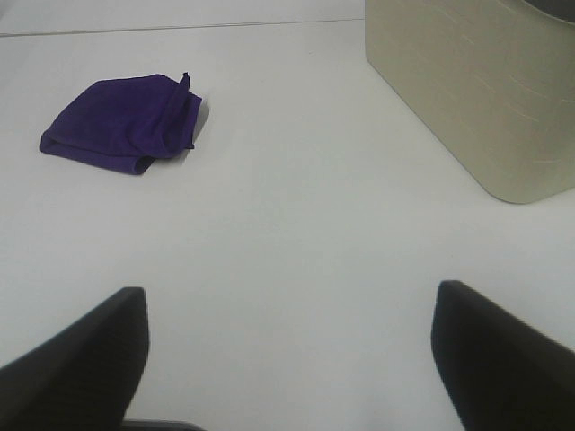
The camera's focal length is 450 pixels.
Q: Would you say pixel (467,107) or pixel (243,95) is farther from the camera?
A: pixel (243,95)
Q: Need to know how much deeper pixel (168,394) is than pixel (125,351).
A: about 0.240 metres
Q: So is pixel (270,373) further from the camera than 0.2 metres, would you say? Return a boolean.
A: true
Q: Find the depth of pixel (546,231).
A: about 0.411 metres
Q: Tell me the distance from the viewpoint to pixel (454,295).
A: about 0.107 metres
Q: Not the pixel distance, the real one: how far is pixel (270,373) from pixel (454,295)?
A: about 0.271 metres
